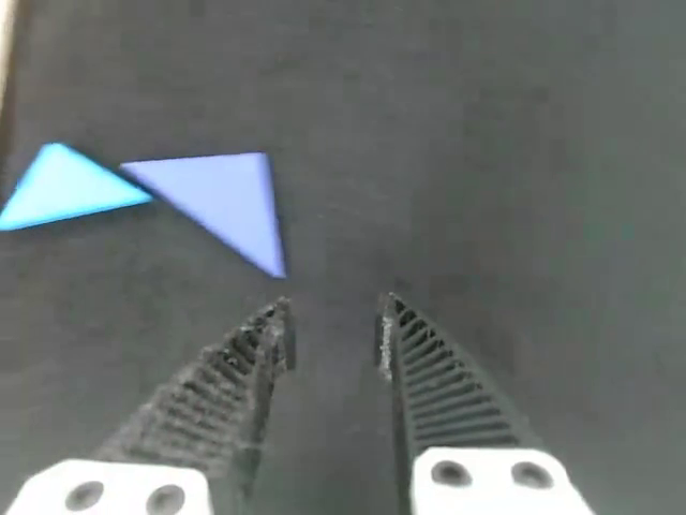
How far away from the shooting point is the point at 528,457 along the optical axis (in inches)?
3.05

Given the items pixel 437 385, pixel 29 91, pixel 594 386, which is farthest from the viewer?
pixel 594 386

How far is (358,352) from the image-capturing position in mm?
199

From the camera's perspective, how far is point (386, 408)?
0.662 ft

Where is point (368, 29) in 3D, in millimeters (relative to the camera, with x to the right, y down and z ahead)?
(13, -90, 201)

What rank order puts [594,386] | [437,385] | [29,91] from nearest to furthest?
[437,385] → [29,91] → [594,386]

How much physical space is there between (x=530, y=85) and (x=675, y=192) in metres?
0.097

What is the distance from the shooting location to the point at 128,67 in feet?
0.577

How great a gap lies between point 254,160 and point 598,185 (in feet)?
0.531

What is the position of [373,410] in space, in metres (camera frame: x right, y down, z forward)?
(0.015, 0.066, 0.201)

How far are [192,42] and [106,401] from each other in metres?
0.134

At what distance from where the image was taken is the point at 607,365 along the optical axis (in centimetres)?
23.0

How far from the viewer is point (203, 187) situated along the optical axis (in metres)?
0.179

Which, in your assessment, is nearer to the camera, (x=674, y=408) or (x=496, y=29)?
(x=496, y=29)

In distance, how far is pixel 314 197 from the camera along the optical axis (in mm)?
194

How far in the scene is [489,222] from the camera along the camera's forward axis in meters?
0.215

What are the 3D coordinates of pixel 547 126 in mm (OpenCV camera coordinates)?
(96, -57, 223)

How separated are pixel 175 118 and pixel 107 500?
0.141 metres

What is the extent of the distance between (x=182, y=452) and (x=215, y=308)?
0.344ft

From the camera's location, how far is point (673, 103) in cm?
24.5

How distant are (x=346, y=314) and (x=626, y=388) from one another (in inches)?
5.69

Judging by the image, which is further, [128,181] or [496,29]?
[496,29]
